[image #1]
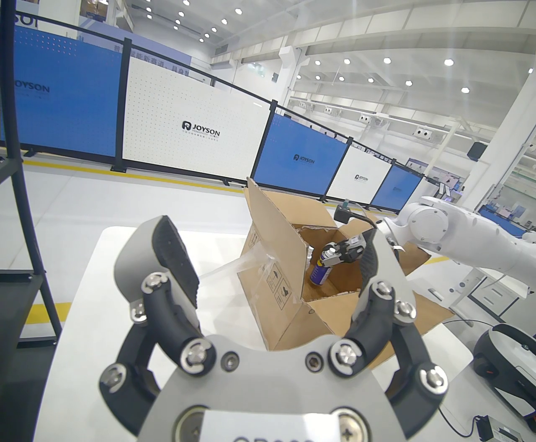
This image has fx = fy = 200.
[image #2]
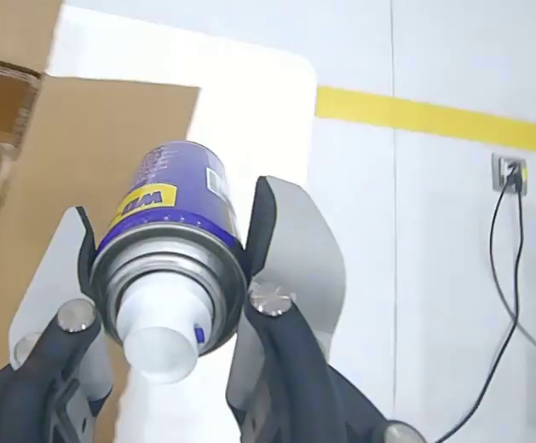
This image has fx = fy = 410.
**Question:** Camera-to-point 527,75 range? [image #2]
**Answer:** roughly 1.5 m

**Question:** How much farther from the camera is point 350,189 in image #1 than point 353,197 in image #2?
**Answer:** 2.6 m

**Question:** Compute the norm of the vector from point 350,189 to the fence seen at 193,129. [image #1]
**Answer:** roughly 2.8 m

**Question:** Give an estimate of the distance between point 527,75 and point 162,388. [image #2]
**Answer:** roughly 1.6 m

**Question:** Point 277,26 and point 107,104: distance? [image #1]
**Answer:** roughly 7.2 m

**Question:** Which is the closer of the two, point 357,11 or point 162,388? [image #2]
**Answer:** point 162,388

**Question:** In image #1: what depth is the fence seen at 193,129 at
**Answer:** roughly 2.2 m

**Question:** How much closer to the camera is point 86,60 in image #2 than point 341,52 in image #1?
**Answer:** 5.6 m

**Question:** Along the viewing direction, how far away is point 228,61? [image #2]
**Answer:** roughly 0.5 m

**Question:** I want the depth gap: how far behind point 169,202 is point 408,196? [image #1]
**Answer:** roughly 2.6 m

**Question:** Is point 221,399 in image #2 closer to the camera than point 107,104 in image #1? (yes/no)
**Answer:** yes

